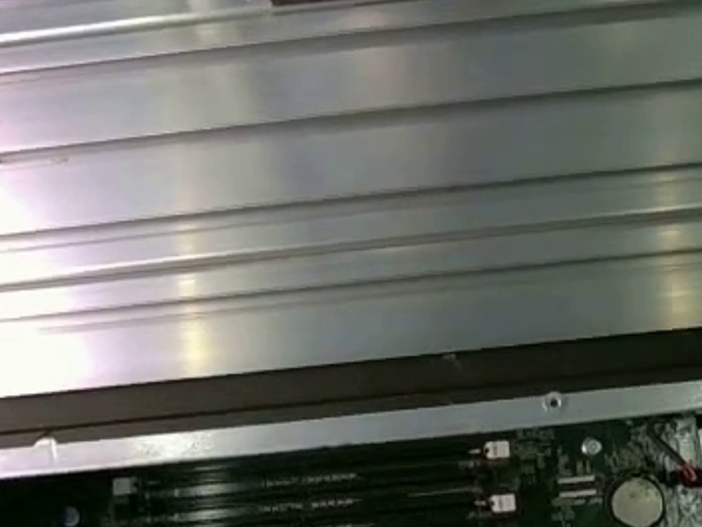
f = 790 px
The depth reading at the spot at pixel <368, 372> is 17.5 centimetres.
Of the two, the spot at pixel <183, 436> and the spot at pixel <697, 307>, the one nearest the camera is the spot at pixel <183, 436>.
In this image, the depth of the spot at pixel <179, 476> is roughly 31.7 centimetres.
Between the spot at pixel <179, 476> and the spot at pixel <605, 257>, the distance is 21.1 centimetres.
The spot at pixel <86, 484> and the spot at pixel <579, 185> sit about 25.4 centimetres from each other.
